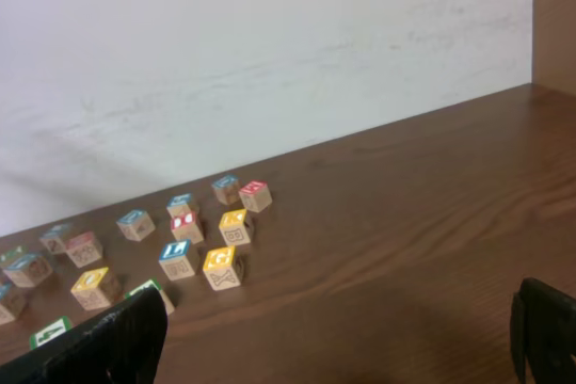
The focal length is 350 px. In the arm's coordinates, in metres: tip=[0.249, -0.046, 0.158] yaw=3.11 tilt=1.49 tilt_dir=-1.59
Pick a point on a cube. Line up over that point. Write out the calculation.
Cube: at (95, 289)
Where the gripper would land: below the picture
Error right in the picture ≈ -0.279 m
Error up in the picture ≈ 0.193 m
Picture right, in the arm's axes = (cos(yaw), sin(yaw)) = (cos(3.11), sin(3.11)) = (-1.000, 0.032)
Picture up, in the arm's axes = (-sin(yaw), cos(yaw)) = (-0.032, -1.000)
Move = error right · picture right + error up · picture up = -0.279 · (-1.000, 0.032) + 0.193 · (-0.032, -1.000) = (0.273, -0.202) m
Goal = tip + move = (0.249, -0.046) + (0.273, -0.202) = (0.522, -0.248) m
Length of the move = √(0.273² + (-0.202)²) = 0.340 m
Already lined up (within 0.02 m)? 0.340 ≥ 0.02, so no
